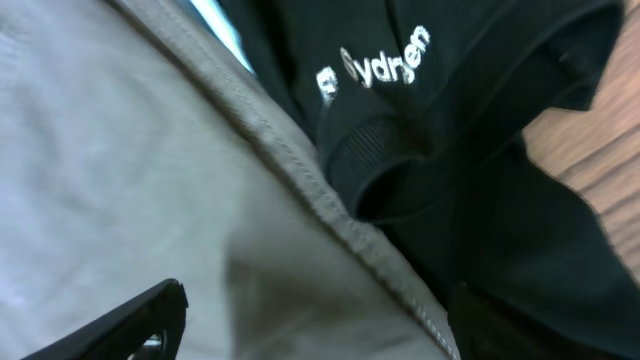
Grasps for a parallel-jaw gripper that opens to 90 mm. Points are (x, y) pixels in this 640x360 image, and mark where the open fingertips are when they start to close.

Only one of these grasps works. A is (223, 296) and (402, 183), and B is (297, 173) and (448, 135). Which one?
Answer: B

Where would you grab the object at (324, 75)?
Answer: [[290, 191], [436, 88]]

